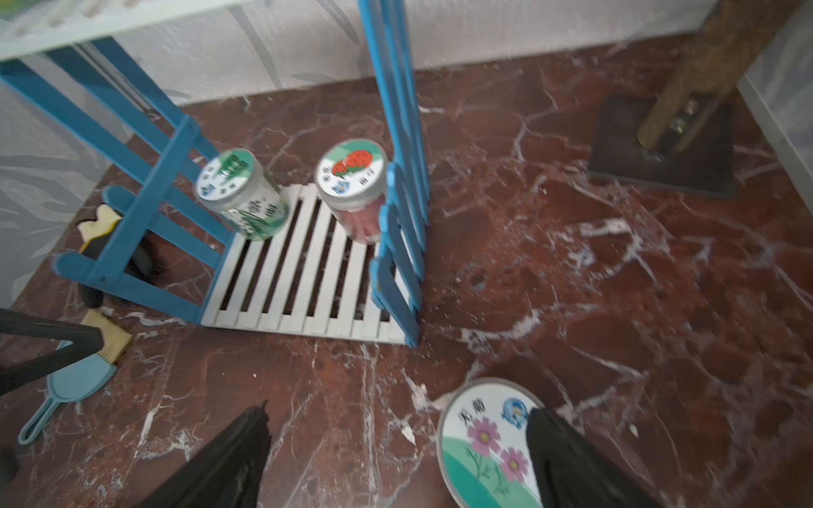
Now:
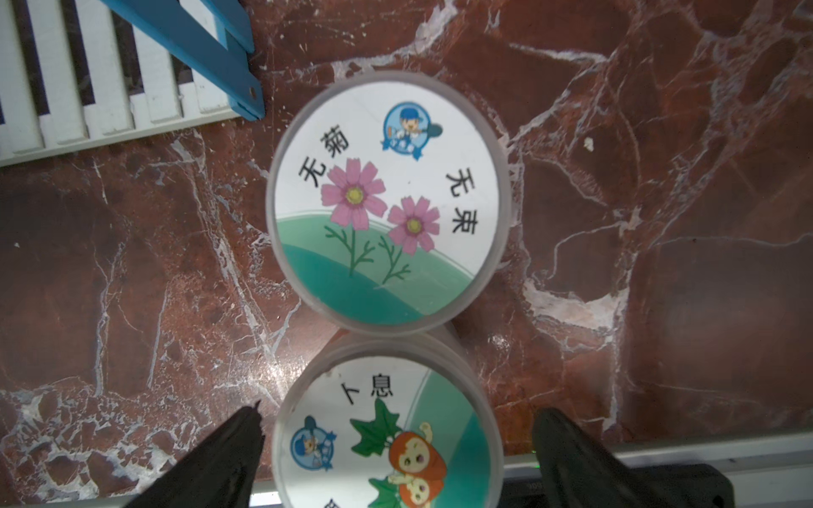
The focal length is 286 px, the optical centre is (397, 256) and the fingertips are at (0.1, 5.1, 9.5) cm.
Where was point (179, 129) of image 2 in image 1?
[370, 341]
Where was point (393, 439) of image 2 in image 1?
out of view
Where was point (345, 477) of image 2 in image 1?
out of view
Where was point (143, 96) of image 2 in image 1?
[360, 322]
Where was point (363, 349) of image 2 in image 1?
out of view
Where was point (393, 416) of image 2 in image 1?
out of view
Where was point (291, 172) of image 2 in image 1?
[454, 413]
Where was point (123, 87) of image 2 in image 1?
[352, 315]
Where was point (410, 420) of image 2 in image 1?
out of view
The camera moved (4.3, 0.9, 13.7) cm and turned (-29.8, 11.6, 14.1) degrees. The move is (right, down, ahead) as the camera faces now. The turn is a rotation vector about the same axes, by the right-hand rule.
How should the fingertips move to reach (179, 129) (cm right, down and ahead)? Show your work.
In image 1: (370, 341)
Lens distortion: small
Without the rotation = (370, 341) rotated by (29.8, -11.6, -14.1) degrees = (314, 202)
Shift in x = 314 - 179 = 135 px
Pixels from centre = 314 - 397 = -83 px
Depth = (focal length × move right - pixels from centre × move ahead) / shift = (286 × 4.3 - (-83) × 13.7) / 135 = (1229.8 - (-1137.1)) / 135 = 2366.9 / 135 = 17.5 cm
Right of the camera ≈ -13.3 cm
Down from the camera ≈ -7.3 cm
From the fingertips = (right, down, depth) - fingertips = (-13.3, -7.3, 17.5) - (0.1, 5.1, 9.5) = (-13.4, -12.4, 8.0) cm
Is that point where the fingertips would close? no
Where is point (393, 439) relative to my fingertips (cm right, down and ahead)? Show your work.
In image 1: out of view, so can't triangulate
Depth by eye ≈ 10.3 cm
Right of the camera ≈ -0.1 cm
Down from the camera ≈ 6.2 cm
From the fingertips = (right, down, depth) - fingertips = (-0.1, 6.2, 10.3) - (0.1, 5.1, 9.5) = (-0.2, 1.1, 0.8) cm
Is that point where the fingertips would close? maybe
